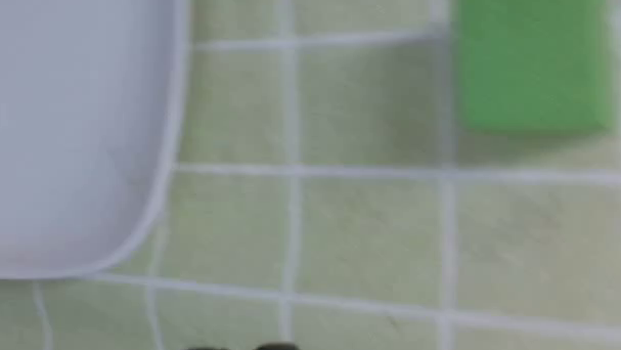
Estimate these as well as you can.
Q1. Which is further into the scene, the point at (579, 212) or the point at (4, 95)?
A) the point at (4, 95) B) the point at (579, 212)
A1. A

Q2. Estimate the distance between the camera and the point at (491, 185).
A) 0.270 m B) 0.159 m C) 0.094 m D) 0.458 m
A2. A

Q3. What's the depth of the point at (229, 223) in this frame?
A) 0.300 m B) 0.540 m C) 1.754 m D) 0.974 m
A3. A

Q4. I need to know: is the point at (195, 140) nearer the camera than the point at (501, 117) is?
A) No B) Yes
A4. A

Q5. Depth of the point at (412, 158) from the viewer?
A) 0.479 m B) 0.279 m C) 0.823 m
A5. B

